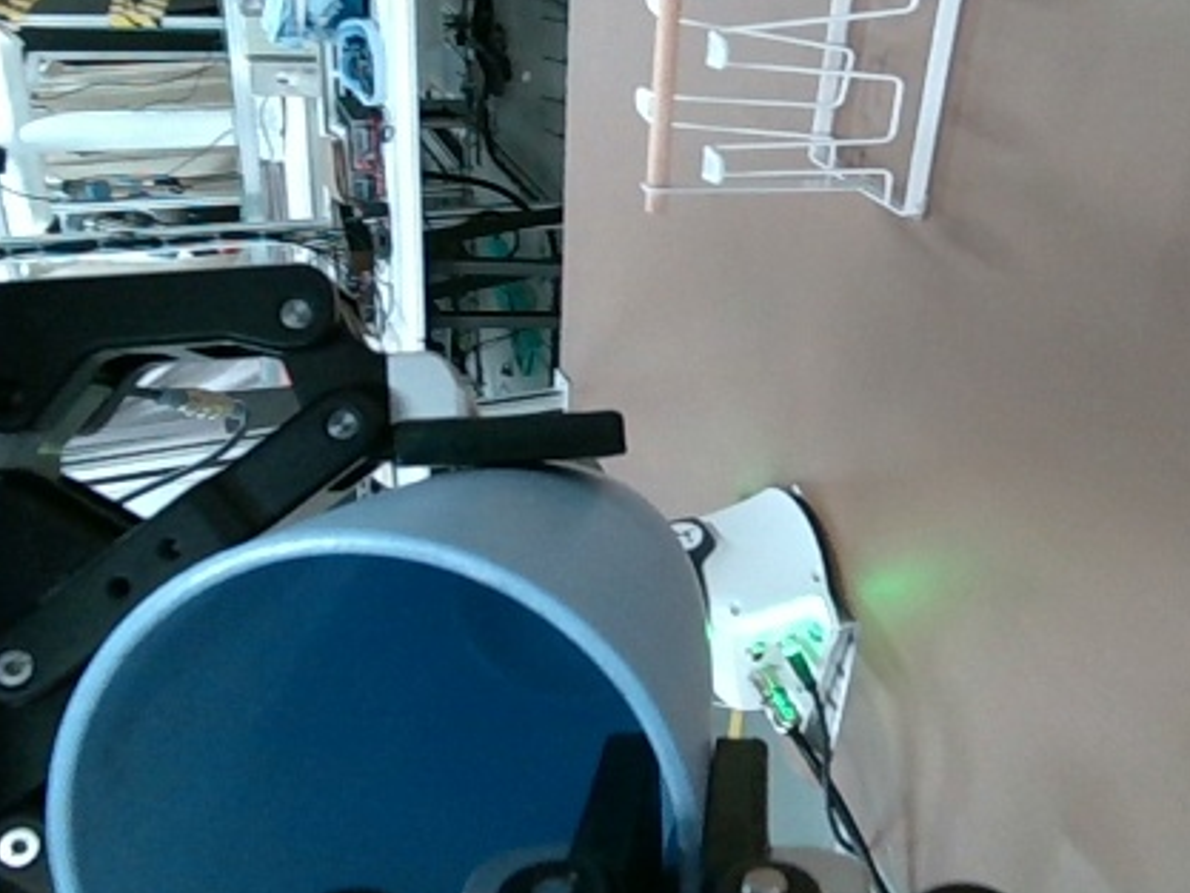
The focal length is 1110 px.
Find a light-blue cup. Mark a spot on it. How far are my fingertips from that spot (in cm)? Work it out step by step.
Where the fingertips would meet: pixel (685, 797), depth ≈ 16.4 cm
Light-blue cup: pixel (380, 691), depth ≈ 20.0 cm
Forward = object depth - fingertip depth = 20.0 - 16.4 = 3.6 cm
Right of the fingertips ≈ -5.8 cm
Down from the fingertips ≈ -0.6 cm
Distance = √(forward² + right² + down²) = √(3.6² + (-5.8)² + (-0.6)²) = 6.9 cm
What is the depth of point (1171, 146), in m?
0.59
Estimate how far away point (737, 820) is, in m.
0.13
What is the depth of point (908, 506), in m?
0.86
